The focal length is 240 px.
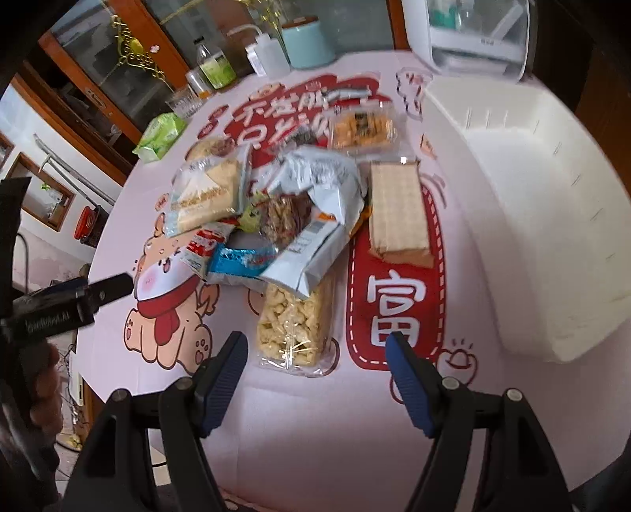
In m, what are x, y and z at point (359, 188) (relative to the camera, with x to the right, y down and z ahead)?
(0.042, -0.081, 0.224)

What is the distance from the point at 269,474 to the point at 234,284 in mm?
214

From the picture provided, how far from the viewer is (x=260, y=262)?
0.25 m

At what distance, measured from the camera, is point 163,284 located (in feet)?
0.99

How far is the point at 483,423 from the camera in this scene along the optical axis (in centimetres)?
6.0

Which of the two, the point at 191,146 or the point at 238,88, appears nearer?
the point at 191,146

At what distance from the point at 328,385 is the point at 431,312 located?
0.12 metres

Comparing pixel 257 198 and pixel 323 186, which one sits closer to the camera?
pixel 323 186

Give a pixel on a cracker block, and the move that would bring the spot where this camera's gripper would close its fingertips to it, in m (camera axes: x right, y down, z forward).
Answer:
(396, 209), offset (0.080, -0.099, 0.098)

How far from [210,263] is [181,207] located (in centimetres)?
12.1

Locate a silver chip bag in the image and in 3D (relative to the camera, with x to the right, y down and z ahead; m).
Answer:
(316, 221), at (0.000, -0.048, 0.228)

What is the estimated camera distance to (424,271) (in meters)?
0.21

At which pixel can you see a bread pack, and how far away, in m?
[209,193], 0.297 m

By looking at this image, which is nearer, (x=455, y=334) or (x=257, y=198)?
(x=455, y=334)

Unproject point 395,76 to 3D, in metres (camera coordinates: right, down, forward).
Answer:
(0.155, -0.382, 0.339)

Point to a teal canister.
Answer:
(308, 39)

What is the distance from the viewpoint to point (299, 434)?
191mm

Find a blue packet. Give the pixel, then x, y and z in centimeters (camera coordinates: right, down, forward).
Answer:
(241, 260), at (-7.9, -1.1, 24.7)

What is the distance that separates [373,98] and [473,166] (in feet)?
0.88

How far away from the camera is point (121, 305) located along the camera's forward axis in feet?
1.05

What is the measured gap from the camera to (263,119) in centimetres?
37.7

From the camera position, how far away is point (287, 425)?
19.8 cm

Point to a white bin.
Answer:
(525, 205)
